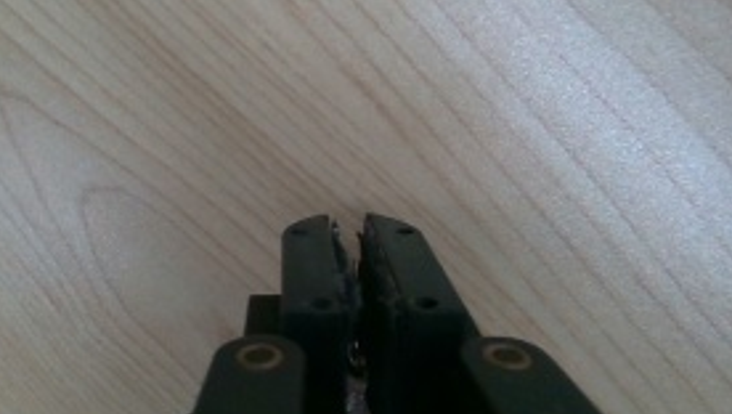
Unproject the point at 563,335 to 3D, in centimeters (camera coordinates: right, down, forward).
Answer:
(3.8, 2.5, 11.7)

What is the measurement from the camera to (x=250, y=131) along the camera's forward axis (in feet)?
0.376

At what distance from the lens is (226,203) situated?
0.116 metres

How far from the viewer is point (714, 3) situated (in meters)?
0.108

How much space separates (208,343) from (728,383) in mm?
103

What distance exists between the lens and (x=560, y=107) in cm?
11.1

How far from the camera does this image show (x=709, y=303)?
115 millimetres

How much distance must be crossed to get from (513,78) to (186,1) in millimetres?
64

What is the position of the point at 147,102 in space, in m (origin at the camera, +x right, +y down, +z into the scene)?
(-0.045, -0.022, 0.115)

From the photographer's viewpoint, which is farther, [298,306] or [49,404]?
[49,404]

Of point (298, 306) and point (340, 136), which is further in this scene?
point (340, 136)

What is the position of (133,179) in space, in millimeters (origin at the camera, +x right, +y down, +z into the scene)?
(-49, -6, 117)

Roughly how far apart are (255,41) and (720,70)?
84 millimetres

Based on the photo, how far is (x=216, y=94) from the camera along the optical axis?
0.114 metres

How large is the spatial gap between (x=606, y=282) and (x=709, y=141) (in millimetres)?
31

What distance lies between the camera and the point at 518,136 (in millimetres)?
112

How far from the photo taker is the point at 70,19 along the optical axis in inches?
4.45

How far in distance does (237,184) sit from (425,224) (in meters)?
0.039

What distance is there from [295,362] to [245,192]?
5.5 centimetres

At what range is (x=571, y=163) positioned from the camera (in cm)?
11.3

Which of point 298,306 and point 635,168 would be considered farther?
point 635,168
